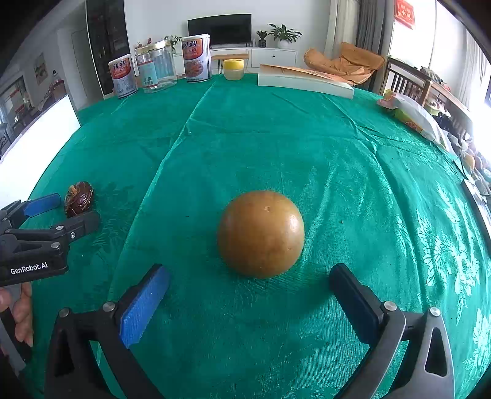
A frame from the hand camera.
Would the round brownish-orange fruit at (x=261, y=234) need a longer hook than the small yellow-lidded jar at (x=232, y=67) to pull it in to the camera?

no

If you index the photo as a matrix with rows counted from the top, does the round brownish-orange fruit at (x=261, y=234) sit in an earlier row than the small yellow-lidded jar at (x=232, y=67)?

no

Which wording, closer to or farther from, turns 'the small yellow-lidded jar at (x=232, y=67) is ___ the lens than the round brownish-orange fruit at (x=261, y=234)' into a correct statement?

farther from

